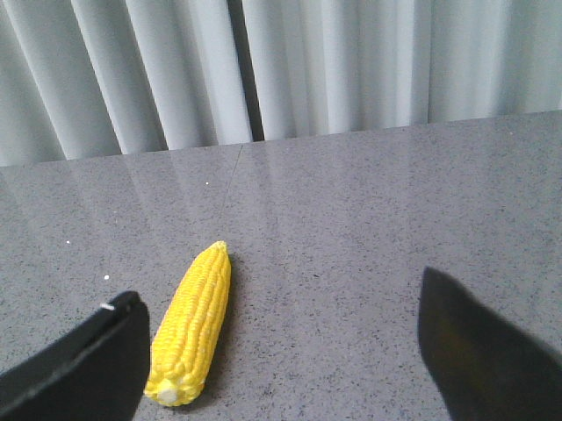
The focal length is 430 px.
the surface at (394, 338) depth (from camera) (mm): 361
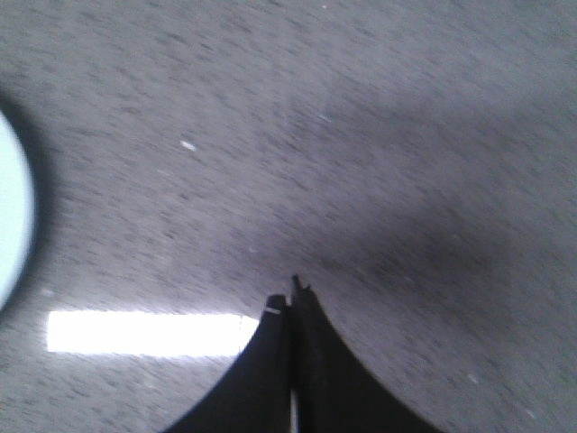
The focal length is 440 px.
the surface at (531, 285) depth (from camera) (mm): 260
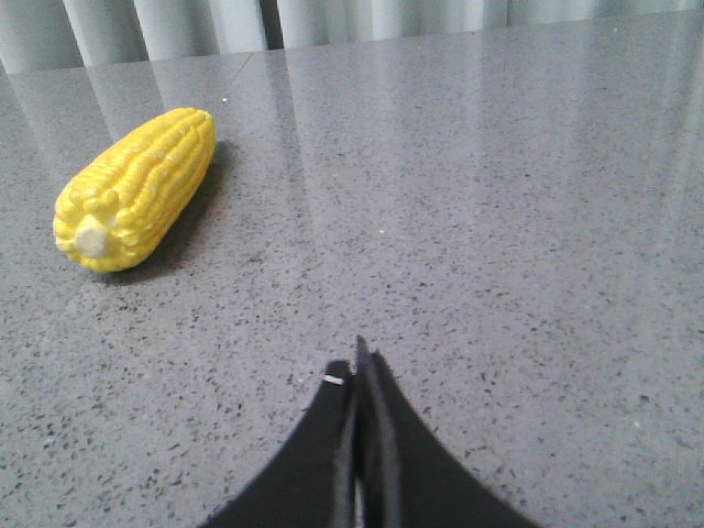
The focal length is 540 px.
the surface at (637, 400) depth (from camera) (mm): 178
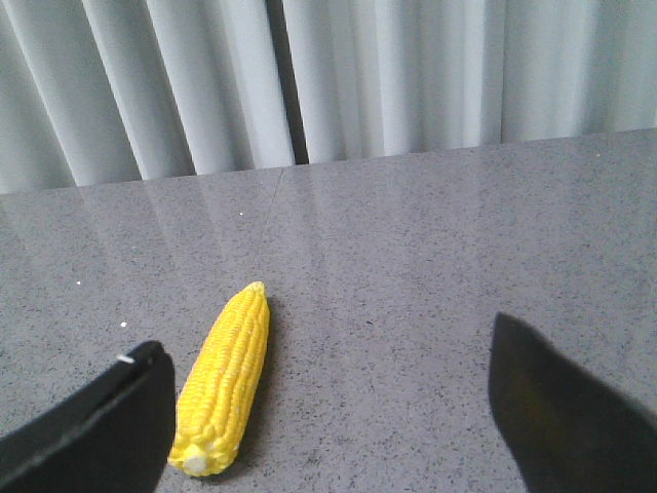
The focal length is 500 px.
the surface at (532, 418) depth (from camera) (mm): 97
